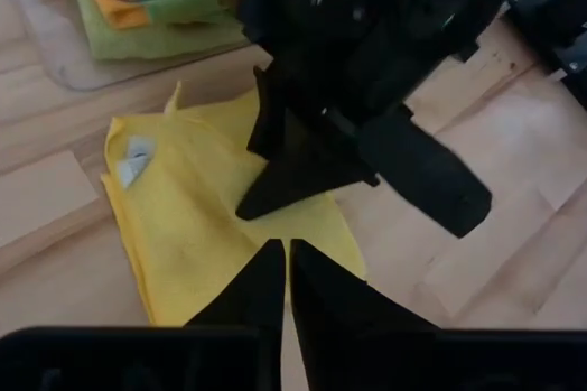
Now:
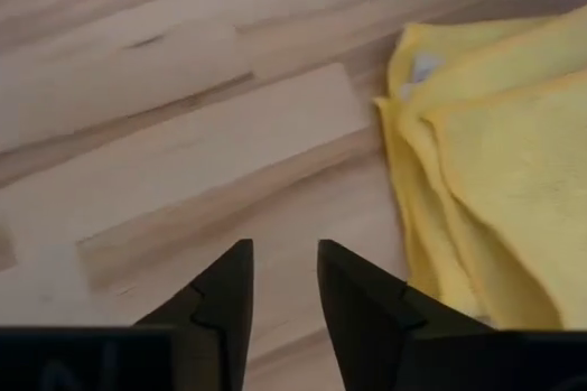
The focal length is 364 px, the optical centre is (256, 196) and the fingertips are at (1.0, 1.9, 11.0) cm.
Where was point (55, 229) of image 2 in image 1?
out of view
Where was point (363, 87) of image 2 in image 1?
[91, 167]
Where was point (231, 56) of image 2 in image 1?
out of view
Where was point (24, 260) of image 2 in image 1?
out of view
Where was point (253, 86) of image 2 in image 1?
out of view
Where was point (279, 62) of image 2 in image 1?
[9, 155]
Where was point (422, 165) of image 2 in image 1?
[133, 230]
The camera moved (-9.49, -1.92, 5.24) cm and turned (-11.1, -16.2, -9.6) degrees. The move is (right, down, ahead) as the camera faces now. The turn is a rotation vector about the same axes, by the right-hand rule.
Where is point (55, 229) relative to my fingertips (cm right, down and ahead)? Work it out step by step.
In image 1: out of view, so can't triangulate
Depth by eye ≈ 19.3 cm
Right of the camera = (x − centre x) × depth / focal length = (55 − 256) × 19.3 / 364 = -10.7 cm
Down from the camera = (y − centre y) × depth / focal length = (229 − 196) × 19.3 / 364 = 1.7 cm
From the fingertips = (right, down, depth) − fingertips = (-10.7, 1.7, 19.3) − (1.0, 1.9, 11.0) = (-11.7, -0.2, 8.3) cm
Would closing now pinch that exact spot? no
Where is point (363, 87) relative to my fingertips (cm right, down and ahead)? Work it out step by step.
In image 1: (91, 167)
Lens distortion: small
With the camera's turn undone = (91, 167) rotated by (11.1, 16.2, 9.6) degrees = (212, 81)
Shift in x = 212 − 363 = -151 px
Pixels from centre = 212 − 256 = -44 px
Depth = (focal length × move right − pixels from centre × move ahead) / shift = (364 × (-9.49) − (-44) × 5.24) / (-151) = (-3454.36 − (-230.56)) / (-151) = -3223.8 / (-151) = 21.3 cm
Right of the camera = (x − centre x) × depth / focal length = (363 − 256) × 21.3 / 364 = 6.3 cm
Down from the camera = (y − centre y) × depth / focal length = (87 − 196) × 21.3 / 364 = -6.4 cm
From the fingertips = (right, down, depth) − fingertips = (6.3, -6.4, 21.3) − (1.0, 1.9, 11.0) = (5.3, -8.3, 10.3) cm
Would closing now pinch that exact spot? no
